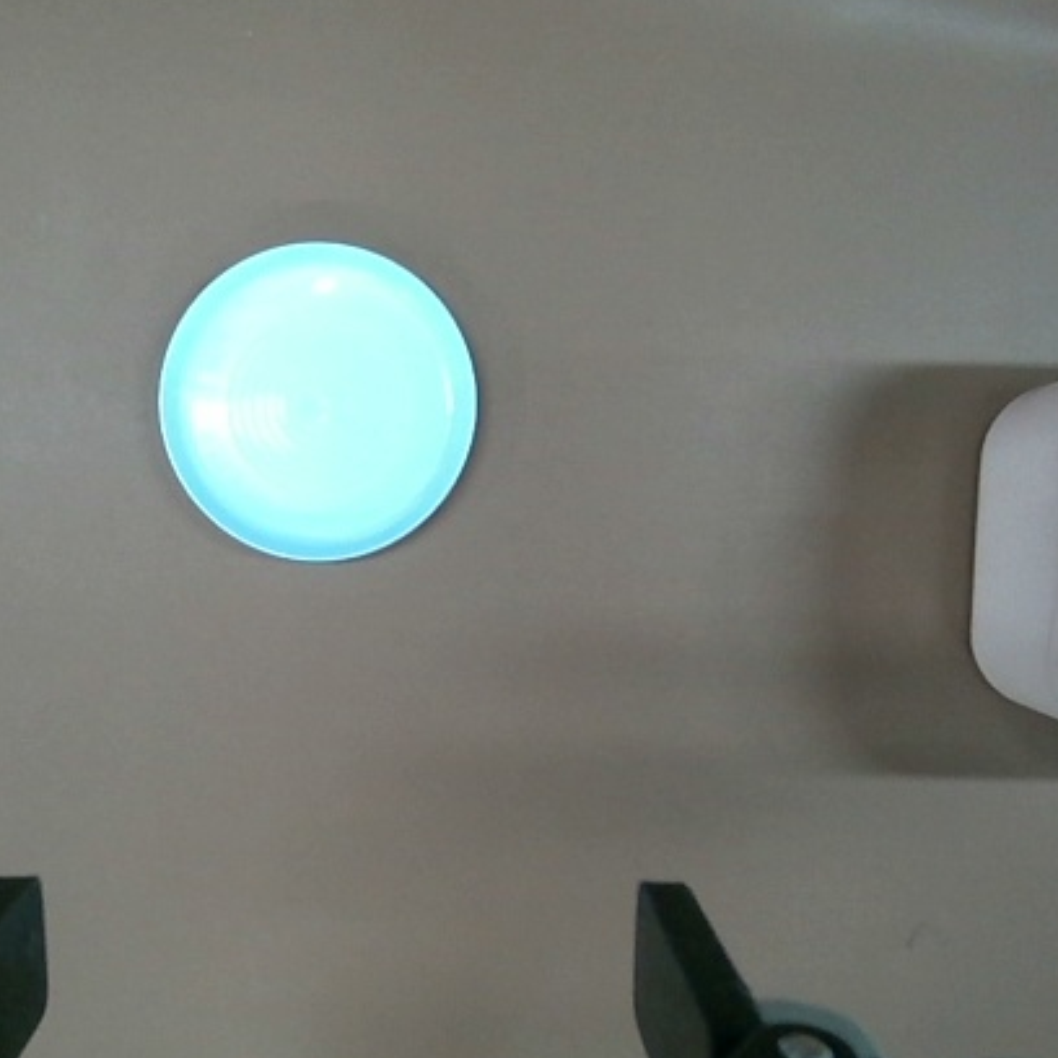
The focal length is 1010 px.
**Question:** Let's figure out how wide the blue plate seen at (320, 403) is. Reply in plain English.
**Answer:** I'd estimate 18.7 cm.

